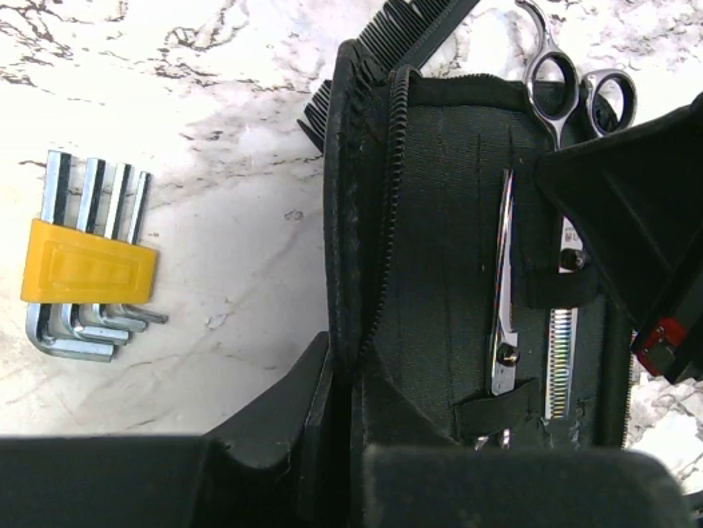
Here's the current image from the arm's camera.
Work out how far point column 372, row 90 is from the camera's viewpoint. About 6.4 inches.
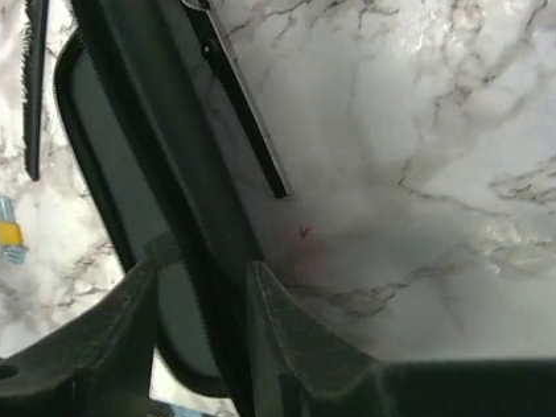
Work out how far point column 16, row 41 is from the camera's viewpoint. About 13.4 inches.
